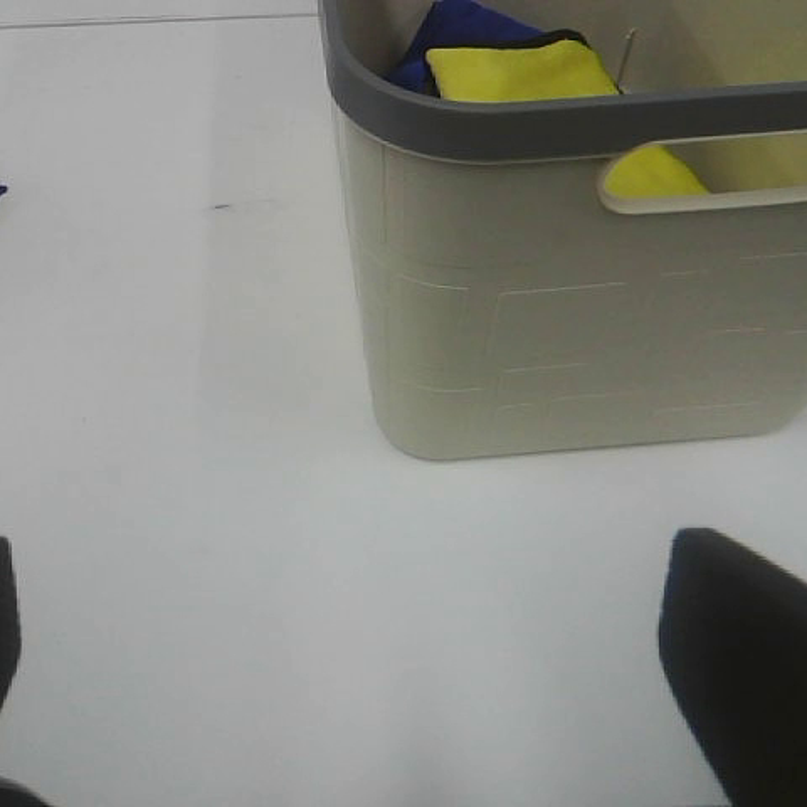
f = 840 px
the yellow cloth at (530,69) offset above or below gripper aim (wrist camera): Up: 6 centimetres.
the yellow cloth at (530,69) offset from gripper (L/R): Right: 12 centimetres.
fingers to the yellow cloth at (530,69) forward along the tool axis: 42 centimetres.
